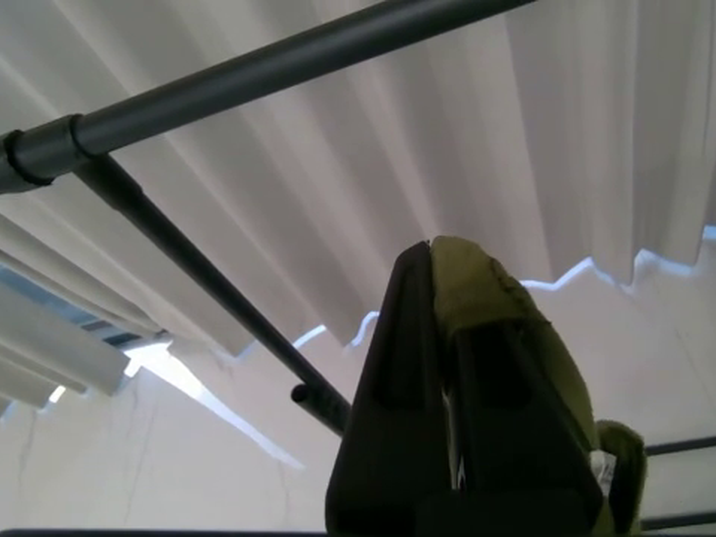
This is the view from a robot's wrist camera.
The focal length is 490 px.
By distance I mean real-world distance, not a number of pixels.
[request] Give me the direct distance from the spot at pixel <223, 425> to the spot at pixel <117, 278>.
[reply] 54.3 cm
[request] I need to know: is the spot at pixel <308, 102> nearer the camera than the spot at pixel <223, 425> is? Write 1 for yes and 0 for no.
[reply] 1
[request] Depth check: which is nearer the camera, the spot at pixel <542, 266> or the spot at pixel <481, 123>?
[reply] the spot at pixel <481, 123>
[request] Check whether the distance from the camera to the spot at pixel <123, 27> exceeds 50 cm. Write 1 for yes and 0 for no.
[reply] 1
[request] Taking 50 cm as the threshold, is the spot at pixel <52, 32> beyond it from the camera? Write 1 for yes and 0 for no.
[reply] 1
[request] How far does the camera sit from the spot at pixel <117, 278>?
[reply] 144.2 cm
[request] Length of the straight line joining the spot at pixel <123, 27> and the spot at pixel <481, 123>?
[reply] 67.6 cm
